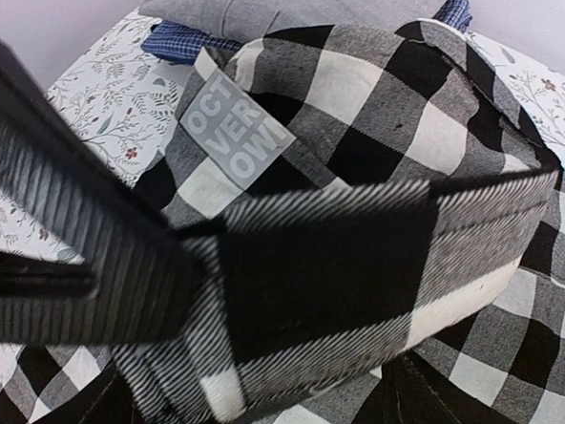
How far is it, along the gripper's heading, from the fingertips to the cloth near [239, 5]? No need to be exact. 19 cm
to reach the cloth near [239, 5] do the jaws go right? Nope
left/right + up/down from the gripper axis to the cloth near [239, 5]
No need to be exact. Left: 2 cm and up: 12 cm
